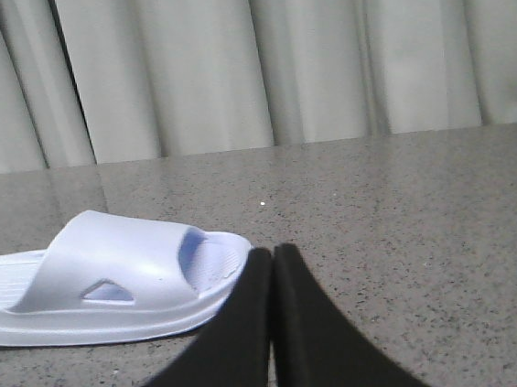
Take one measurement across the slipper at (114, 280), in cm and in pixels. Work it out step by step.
True span ~ 8.7 cm
Endpoints: (114, 216), (114, 341)
Span in pixels = 341 - 216 = 125 px
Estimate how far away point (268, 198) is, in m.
0.460
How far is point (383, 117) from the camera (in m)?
0.652
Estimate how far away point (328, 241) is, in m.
0.361
